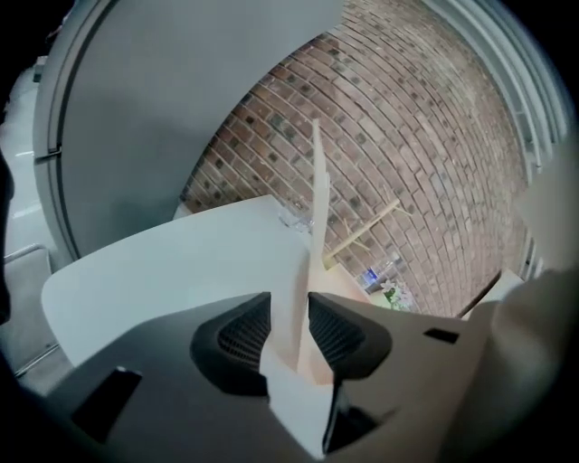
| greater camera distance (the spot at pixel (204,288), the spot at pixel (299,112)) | the spot at pixel (299,112) |
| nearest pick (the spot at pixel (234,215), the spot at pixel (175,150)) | the spot at pixel (234,215) |
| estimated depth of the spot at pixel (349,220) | 21.2 inches |
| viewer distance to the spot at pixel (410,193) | 17.9 inches |
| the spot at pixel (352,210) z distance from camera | 20.6 inches |
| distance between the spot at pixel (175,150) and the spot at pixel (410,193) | 35.9 inches |
